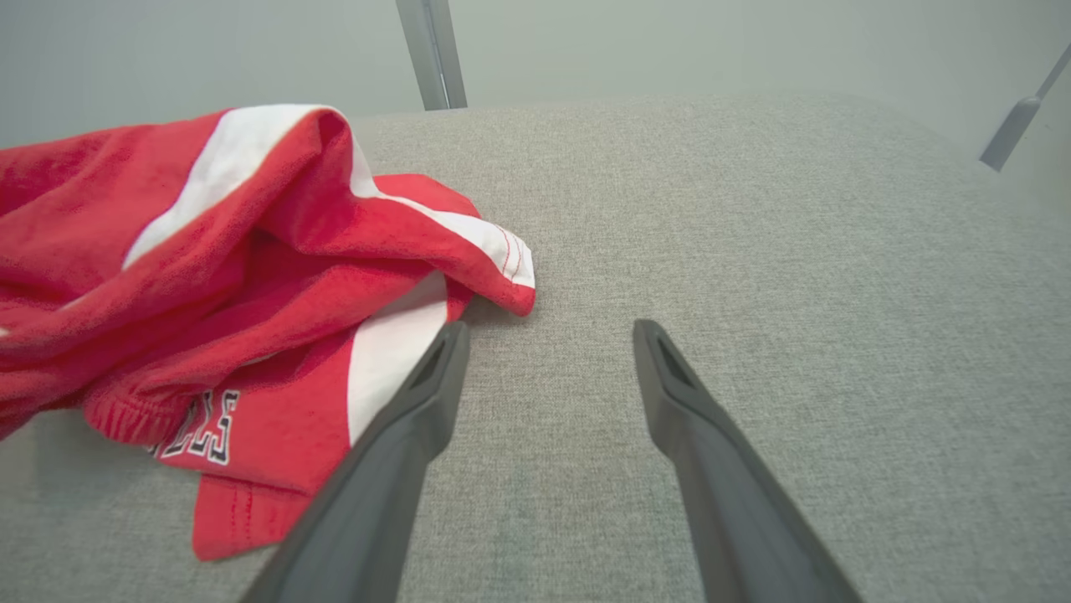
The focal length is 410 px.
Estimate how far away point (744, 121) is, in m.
0.309
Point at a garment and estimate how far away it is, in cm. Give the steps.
Position in the image: (210, 276)
Edge pixels: (267, 105), (267, 543)
Size in pixels = 543 - 105 = 438 px
Actual size: about 14.6 cm
Depth = focal length * actual size / size in pixels = 410 * 14.6 / 438 = 13.7 cm
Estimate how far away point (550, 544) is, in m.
0.130
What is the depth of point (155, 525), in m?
0.134
